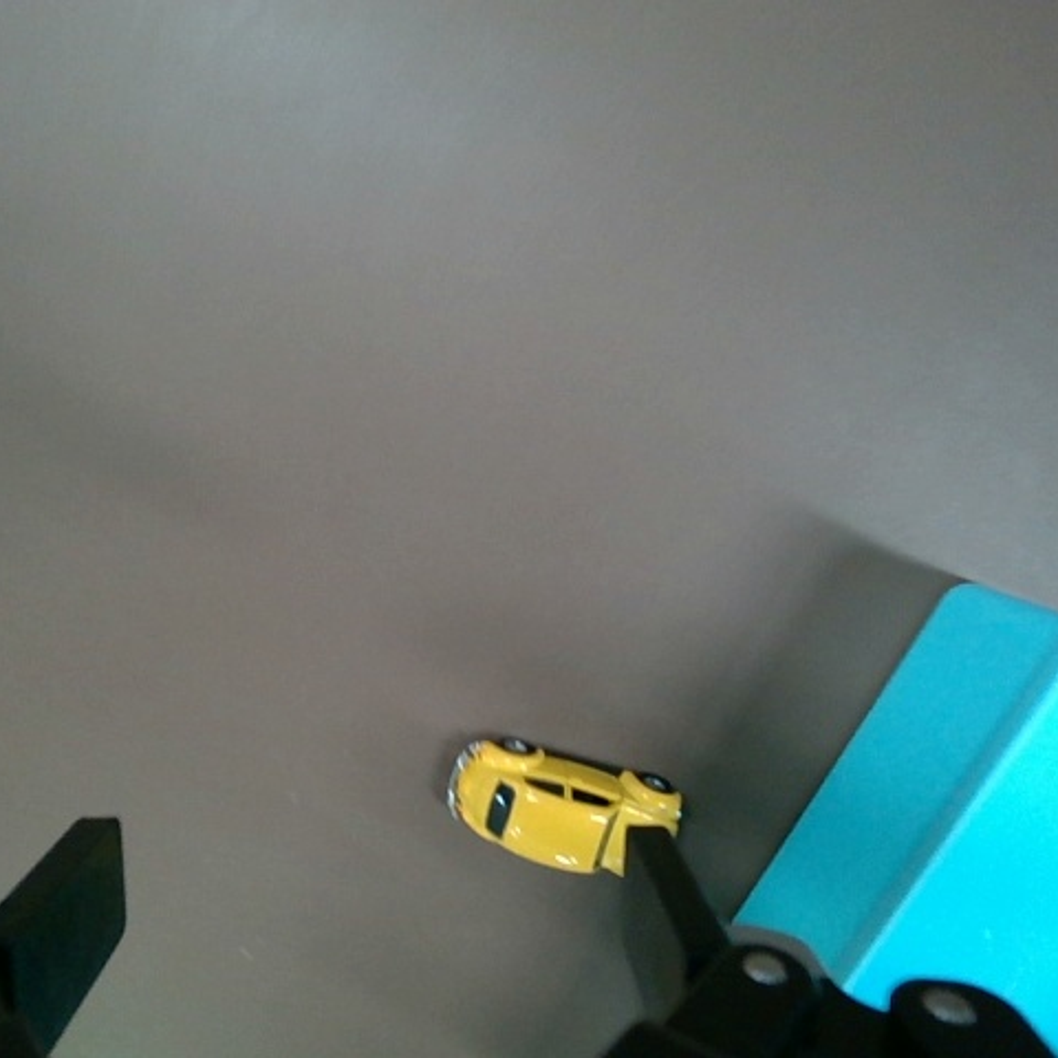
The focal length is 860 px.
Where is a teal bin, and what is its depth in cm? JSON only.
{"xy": [962, 761], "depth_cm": 30.7}
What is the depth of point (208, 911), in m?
0.435
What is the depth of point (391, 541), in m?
0.389
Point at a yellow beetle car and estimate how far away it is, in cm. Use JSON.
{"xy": [558, 807], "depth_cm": 37.4}
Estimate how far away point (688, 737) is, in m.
0.400
